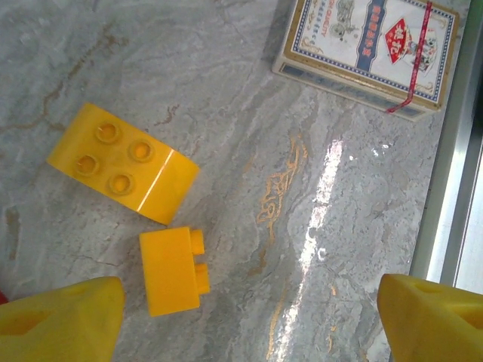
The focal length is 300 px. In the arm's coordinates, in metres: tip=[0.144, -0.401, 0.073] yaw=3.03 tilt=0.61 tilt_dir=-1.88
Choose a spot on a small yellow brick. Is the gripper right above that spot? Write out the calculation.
Small yellow brick: at (172, 270)
Where the gripper would land: (234, 268)
Offset right in the image ≈ -0.027 m
Offset up in the image ≈ 0.004 m
Image right, in the arm's axes = (cos(yaw), sin(yaw)) = (cos(3.03), sin(3.03)) = (-0.994, 0.111)
Image up, in the arm's axes = (-sin(yaw), cos(yaw)) = (-0.111, -0.994)
Move = offset right × image right + offset up × image up = -0.027 × (-0.994, 0.111) + 0.004 × (-0.111, -0.994) = (0.026, -0.007) m
Goal = tip + move = (0.144, -0.401) + (0.026, -0.007) = (0.170, -0.408) m
Distance to move = √(0.026² + (-0.007)²) = 0.027 m
Lined up (within 0.02 m)? 0.027 ≥ 0.02, so no
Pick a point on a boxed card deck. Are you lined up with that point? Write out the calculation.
Boxed card deck: at (368, 53)
Where the gripper would land: (234, 268)
Offset right in the image ≈ 0.066 m
Offset up in the image ≈ 0.109 m
Image right, in the arm's axes = (cos(yaw), sin(yaw)) = (cos(3.03), sin(3.03)) = (-0.994, 0.111)
Image up, in the arm's axes = (-sin(yaw), cos(yaw)) = (-0.111, -0.994)
Move = offset right × image right + offset up × image up = 0.066 × (-0.994, 0.111) + 0.109 × (-0.111, -0.994) = (-0.078, -0.101) m
Goal = tip + move = (0.144, -0.401) + (-0.078, -0.101) = (0.066, -0.502) m
Distance to move = √((-0.078)² + (-0.101)²) = 0.128 m
Lined up (within 0.02 m)? 0.128 ≥ 0.02, so no
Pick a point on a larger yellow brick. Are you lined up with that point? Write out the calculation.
Larger yellow brick: at (121, 162)
Where the gripper would land: (234, 268)
Offset right in the image ≈ -0.051 m
Offset up in the image ≈ 0.048 m
Image right, in the arm's axes = (cos(yaw), sin(yaw)) = (cos(3.03), sin(3.03)) = (-0.994, 0.111)
Image up, in the arm's axes = (-sin(yaw), cos(yaw)) = (-0.111, -0.994)
Move = offset right × image right + offset up × image up = -0.051 × (-0.994, 0.111) + 0.048 × (-0.111, -0.994) = (0.045, -0.053) m
Goal = tip + move = (0.144, -0.401) + (0.045, -0.053) = (0.189, -0.454) m
Distance to move = √(0.045² + (-0.053)²) = 0.070 m
Lined up (within 0.02 m)? 0.070 ≥ 0.02, so no
